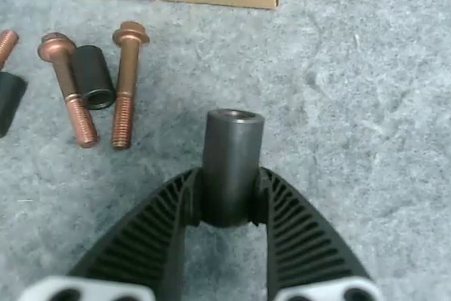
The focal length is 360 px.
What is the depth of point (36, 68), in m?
0.219
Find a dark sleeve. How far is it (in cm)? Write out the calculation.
Position in the image: (233, 146)
Edges: (202, 165), (257, 172)
Size in the image = sqrt((257 - 202)**2 + (172 - 165)**2) = 55 px
True size ~ 1.8 cm
Distance from the camera = focal length * true size / size in the image = 360 * 1.8 / 55 = 11.8 cm
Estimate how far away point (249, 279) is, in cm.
15.4
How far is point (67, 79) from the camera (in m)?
0.202
